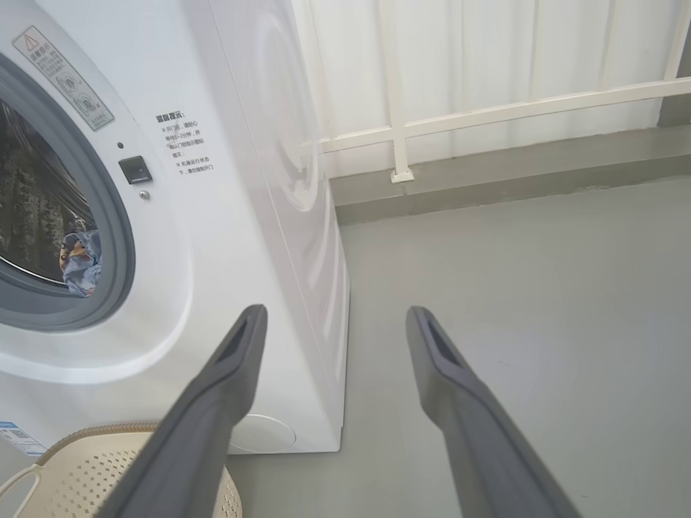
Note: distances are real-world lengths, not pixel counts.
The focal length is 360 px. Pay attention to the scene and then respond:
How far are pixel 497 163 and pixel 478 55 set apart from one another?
0.334m

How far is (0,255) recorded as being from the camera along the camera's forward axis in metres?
0.475

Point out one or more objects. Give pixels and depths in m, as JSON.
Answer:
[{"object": "low grey kerb", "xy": [549, 165], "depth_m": 1.136}, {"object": "white railing", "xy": [513, 108], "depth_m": 1.168}]

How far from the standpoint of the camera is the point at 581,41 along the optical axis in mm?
1058

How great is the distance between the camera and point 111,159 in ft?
1.011

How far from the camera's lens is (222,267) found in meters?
0.341

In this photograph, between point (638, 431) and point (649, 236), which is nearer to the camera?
point (638, 431)

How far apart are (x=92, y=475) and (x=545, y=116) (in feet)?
5.156

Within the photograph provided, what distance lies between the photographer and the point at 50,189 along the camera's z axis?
686 mm

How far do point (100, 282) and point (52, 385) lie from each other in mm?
225

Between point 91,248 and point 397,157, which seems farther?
point 397,157

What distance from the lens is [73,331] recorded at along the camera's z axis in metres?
0.429

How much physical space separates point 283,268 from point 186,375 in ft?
0.671

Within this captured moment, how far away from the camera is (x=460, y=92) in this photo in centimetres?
117.1

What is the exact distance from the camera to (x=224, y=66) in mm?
284

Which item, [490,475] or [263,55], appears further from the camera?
[263,55]

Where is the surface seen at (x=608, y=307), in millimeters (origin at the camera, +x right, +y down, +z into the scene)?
(517, 96, 701)

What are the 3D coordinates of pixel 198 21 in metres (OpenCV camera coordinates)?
(-0.104, -0.168, 0.252)
